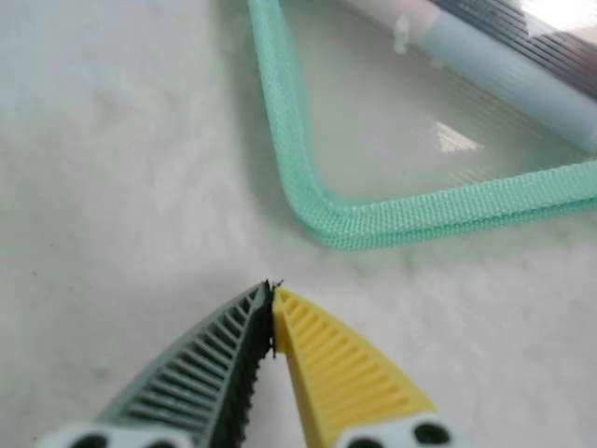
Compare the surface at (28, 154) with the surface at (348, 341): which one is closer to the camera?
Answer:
the surface at (348, 341)
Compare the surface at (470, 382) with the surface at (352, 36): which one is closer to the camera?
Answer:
the surface at (470, 382)
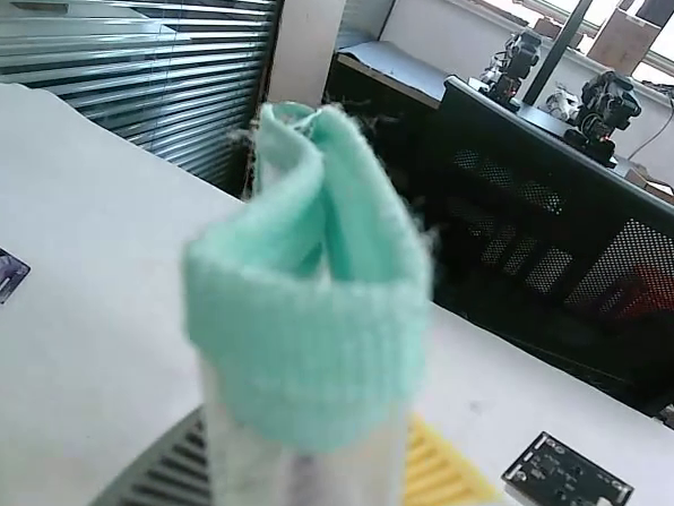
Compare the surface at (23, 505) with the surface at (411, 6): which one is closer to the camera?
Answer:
the surface at (23, 505)
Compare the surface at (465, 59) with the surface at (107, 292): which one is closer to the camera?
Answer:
the surface at (107, 292)
